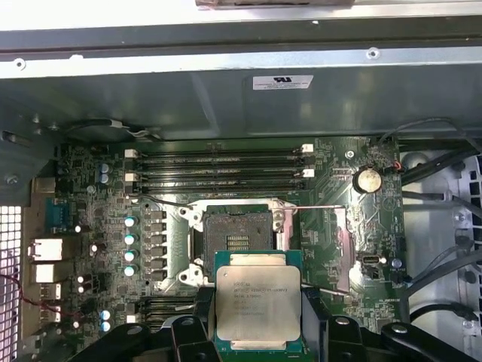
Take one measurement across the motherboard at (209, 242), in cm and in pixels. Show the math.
Physical size ~ 30.0 cm
Edges: (36, 249), (403, 235)
Size in the image = sqrt((403 - 36)**2 + (249 - 235)**2) = 367 px
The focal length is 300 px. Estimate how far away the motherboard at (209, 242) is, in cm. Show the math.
Distance from the camera = focal length * physical size / size in the image = 300 * 30.0 / 367 = 24.5 cm
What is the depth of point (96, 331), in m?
0.250
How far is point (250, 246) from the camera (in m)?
0.252
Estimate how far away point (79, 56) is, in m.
0.117
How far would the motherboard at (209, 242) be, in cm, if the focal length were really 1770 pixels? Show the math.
Distance from the camera = focal length * physical size / size in the image = 1770 * 30.0 / 367 = 144.7 cm
